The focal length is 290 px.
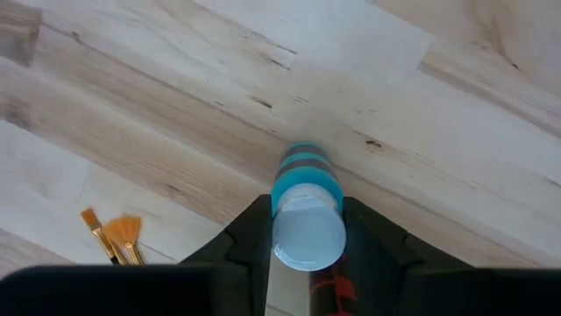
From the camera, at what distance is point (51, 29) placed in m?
0.188

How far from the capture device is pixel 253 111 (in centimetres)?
18.9

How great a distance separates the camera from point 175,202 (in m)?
0.208

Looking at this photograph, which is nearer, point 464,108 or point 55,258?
point 464,108

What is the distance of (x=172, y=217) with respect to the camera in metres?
0.212

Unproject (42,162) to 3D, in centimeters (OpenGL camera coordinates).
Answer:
(-17.7, -0.2, -21.0)

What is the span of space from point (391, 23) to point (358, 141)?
0.243 ft

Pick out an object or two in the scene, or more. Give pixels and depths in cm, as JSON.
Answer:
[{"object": "small teal bottle", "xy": [305, 179], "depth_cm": 12.0}]

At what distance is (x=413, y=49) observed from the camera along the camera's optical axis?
173 millimetres

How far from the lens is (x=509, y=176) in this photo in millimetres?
185

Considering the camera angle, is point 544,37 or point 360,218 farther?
point 544,37

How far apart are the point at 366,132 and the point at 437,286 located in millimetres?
146

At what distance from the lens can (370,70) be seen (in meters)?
0.178

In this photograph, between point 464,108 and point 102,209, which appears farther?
point 102,209

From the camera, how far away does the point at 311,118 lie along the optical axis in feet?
0.614

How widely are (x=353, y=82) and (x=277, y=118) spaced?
54mm

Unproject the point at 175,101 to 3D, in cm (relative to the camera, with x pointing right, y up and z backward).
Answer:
(-7.1, 3.9, -19.2)

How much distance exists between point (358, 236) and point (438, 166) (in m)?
0.134
